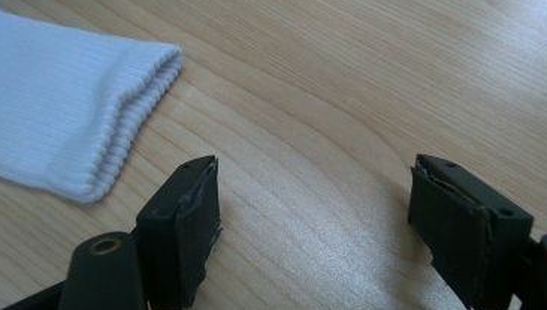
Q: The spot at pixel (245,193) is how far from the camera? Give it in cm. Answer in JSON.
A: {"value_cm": 11.2}
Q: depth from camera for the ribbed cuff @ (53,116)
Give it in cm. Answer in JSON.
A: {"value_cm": 12.6}
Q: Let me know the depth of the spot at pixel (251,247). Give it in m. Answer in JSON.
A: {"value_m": 0.104}
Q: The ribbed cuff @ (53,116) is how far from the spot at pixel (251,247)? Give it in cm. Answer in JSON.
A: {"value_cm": 9.1}
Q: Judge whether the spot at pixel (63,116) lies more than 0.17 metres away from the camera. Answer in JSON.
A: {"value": false}
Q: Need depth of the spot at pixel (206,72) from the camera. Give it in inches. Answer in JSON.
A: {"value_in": 5.5}
